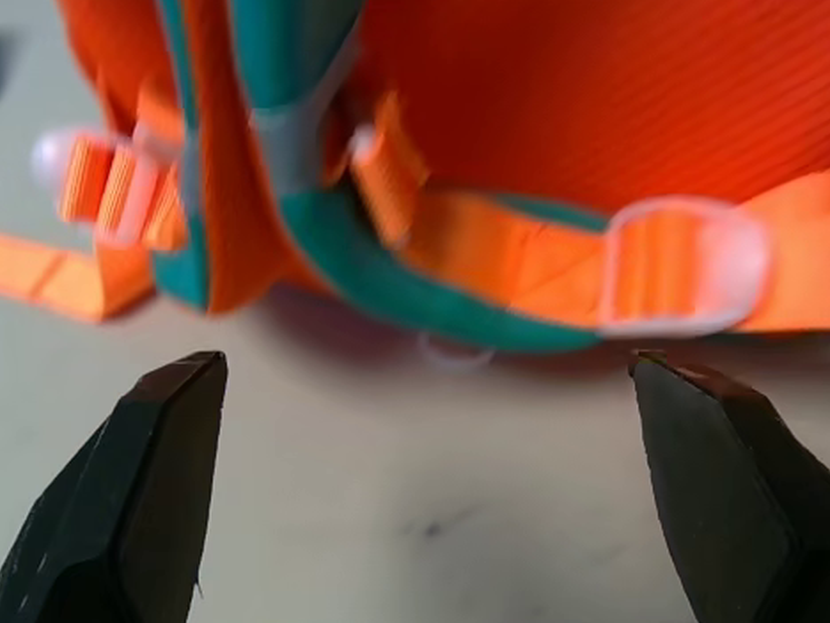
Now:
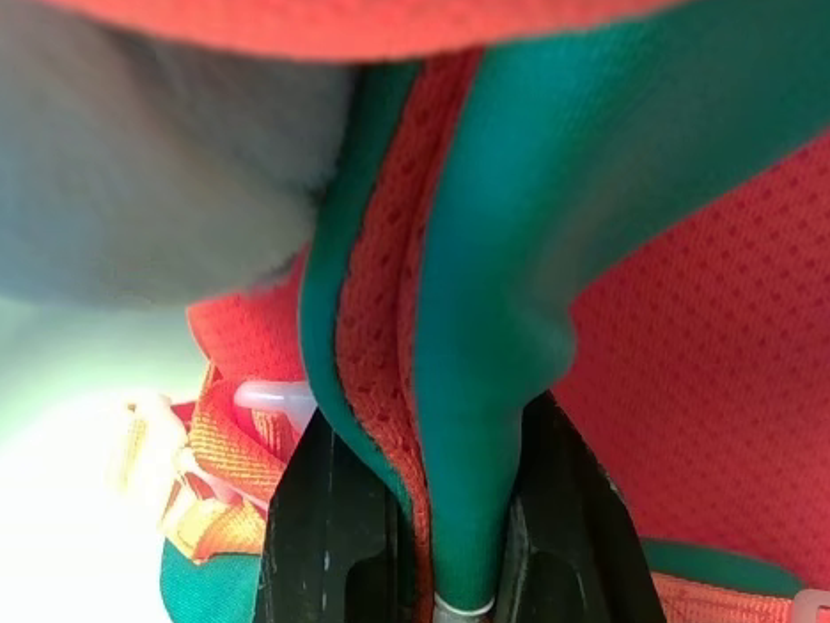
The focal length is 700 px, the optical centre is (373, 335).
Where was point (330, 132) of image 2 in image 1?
out of view
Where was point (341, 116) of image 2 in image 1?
out of view
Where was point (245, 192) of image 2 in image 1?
out of view
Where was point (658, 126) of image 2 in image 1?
out of view
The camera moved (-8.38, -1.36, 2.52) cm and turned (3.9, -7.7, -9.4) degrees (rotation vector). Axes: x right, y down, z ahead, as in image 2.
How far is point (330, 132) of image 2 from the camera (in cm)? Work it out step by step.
Match in image 1: out of view, so can't triangulate
Depth by eye ≈ 6.2 cm
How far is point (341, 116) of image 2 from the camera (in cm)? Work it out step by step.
Match in image 1: out of view, so can't triangulate
Depth by eye ≈ 6.1 cm
